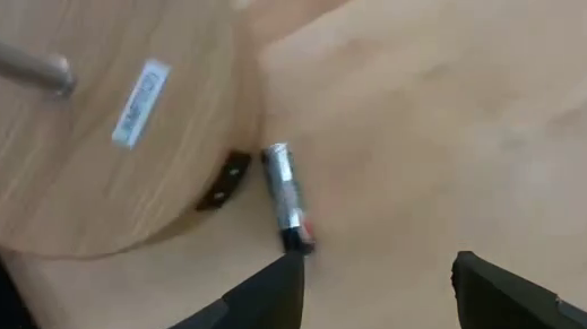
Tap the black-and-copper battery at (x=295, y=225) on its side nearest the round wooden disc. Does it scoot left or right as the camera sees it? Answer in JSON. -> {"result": "right"}
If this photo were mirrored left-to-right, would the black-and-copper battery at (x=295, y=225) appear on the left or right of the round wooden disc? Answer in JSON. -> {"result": "left"}
